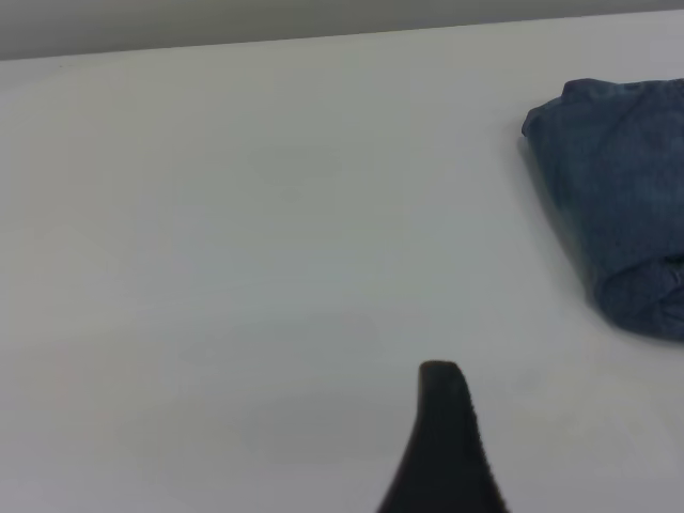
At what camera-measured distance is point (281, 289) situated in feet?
1.715

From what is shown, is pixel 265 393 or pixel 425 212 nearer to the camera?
pixel 265 393

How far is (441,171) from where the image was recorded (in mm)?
607

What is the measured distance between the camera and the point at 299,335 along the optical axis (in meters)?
0.499

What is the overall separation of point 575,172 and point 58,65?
0.528 m

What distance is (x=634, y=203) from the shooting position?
519 millimetres

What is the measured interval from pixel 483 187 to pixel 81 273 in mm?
352

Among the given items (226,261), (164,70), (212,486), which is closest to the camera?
(212,486)

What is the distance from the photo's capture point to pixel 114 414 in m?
0.458

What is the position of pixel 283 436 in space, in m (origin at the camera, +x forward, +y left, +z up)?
(0.451, 0.045, -0.119)

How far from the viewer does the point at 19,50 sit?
747 mm

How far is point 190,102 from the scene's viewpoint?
25.95 inches

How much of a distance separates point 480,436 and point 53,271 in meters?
0.354

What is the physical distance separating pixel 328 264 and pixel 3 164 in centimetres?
31.8

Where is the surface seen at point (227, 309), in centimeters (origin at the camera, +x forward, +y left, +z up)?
(51.0, 9.5, -3.5)

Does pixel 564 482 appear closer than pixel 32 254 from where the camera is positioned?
Yes

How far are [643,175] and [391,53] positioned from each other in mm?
304

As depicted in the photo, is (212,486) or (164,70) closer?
(212,486)

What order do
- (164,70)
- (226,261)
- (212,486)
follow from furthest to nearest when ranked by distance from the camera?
(164,70) → (226,261) → (212,486)

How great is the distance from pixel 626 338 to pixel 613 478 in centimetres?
11.3

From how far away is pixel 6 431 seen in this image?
45.0 centimetres

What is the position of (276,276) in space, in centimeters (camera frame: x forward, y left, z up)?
(53.0, 5.9, -1.0)

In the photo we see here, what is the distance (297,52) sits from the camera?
708mm
